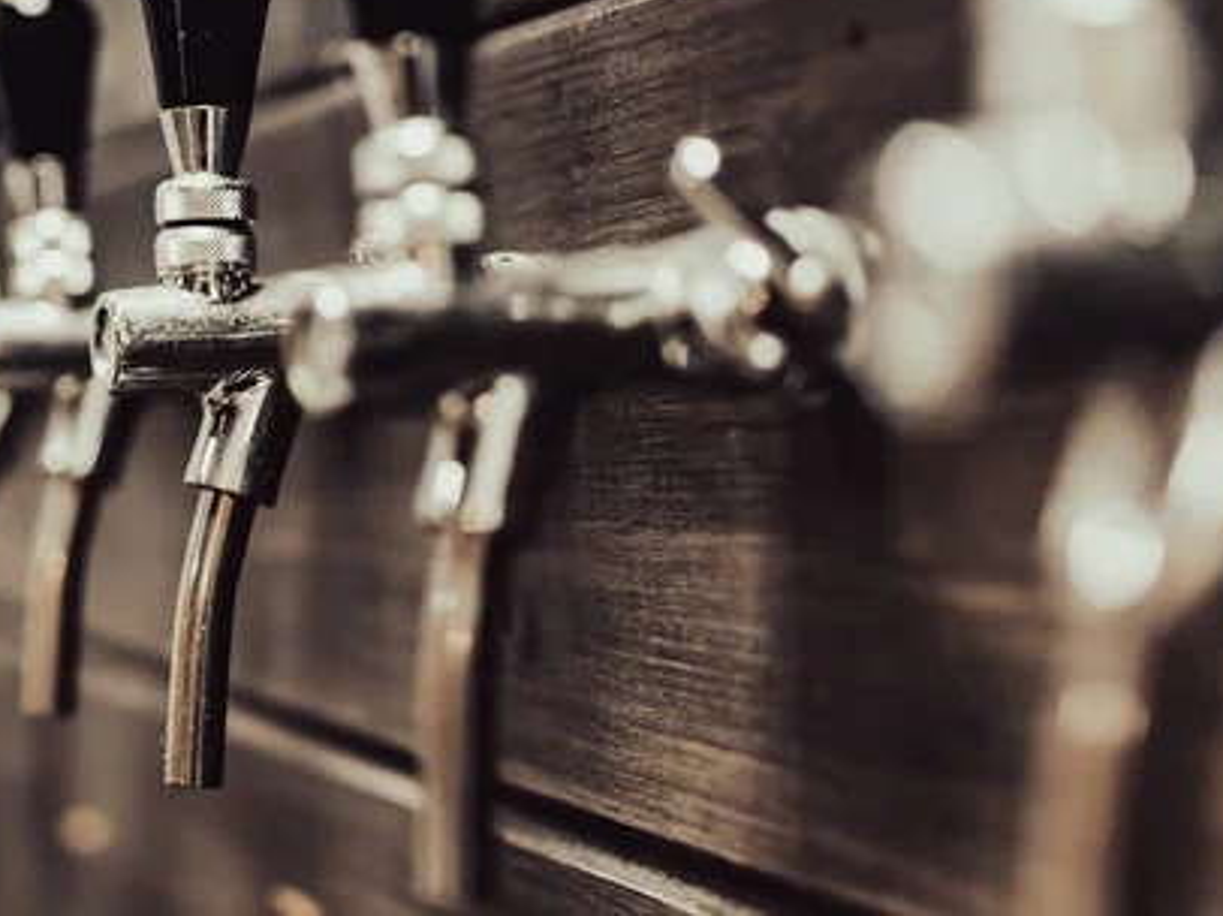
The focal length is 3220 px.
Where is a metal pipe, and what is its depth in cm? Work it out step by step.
Position in the image: (206, 640)
Endpoints: (188, 784), (221, 492)
Apparent span = √((221 − 188)² + (784 − 492)²) = 294 px
Real span ≈ 7.6 cm
Distance from the camera = focal length × real span / apparent span = 3220 × 7.6 / 294 = 83.2 cm
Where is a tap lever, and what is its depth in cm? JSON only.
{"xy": [206, 79], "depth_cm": 83.9}
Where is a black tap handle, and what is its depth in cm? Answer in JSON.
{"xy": [43, 70], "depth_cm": 104.4}
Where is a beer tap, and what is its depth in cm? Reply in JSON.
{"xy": [203, 293], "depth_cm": 81.0}
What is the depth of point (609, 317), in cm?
78.6
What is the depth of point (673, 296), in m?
0.787
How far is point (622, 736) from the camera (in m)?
0.958
